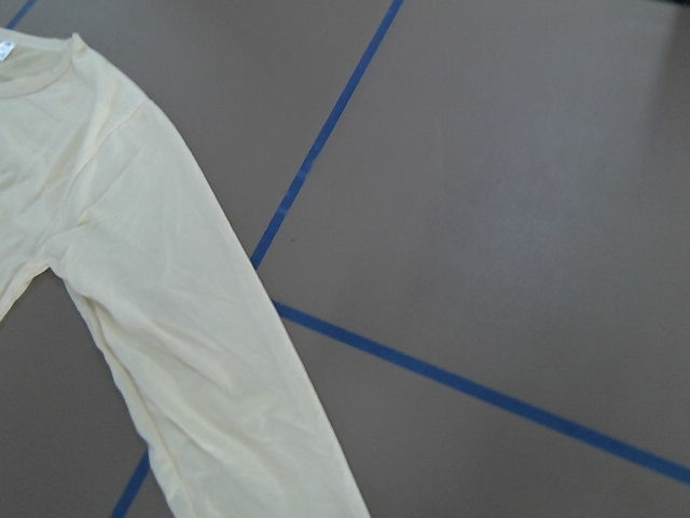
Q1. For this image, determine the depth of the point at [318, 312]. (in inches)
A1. Roughly 15.1in from the viewpoint.

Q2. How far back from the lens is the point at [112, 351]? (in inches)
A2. Approximately 15.4in.

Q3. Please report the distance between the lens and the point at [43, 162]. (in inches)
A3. Maybe 18.4in.

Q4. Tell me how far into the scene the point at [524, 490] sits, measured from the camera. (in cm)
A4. Its depth is about 32.0cm.

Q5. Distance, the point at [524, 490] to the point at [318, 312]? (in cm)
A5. I'd say 18.4cm.

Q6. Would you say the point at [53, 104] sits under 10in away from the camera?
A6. No.

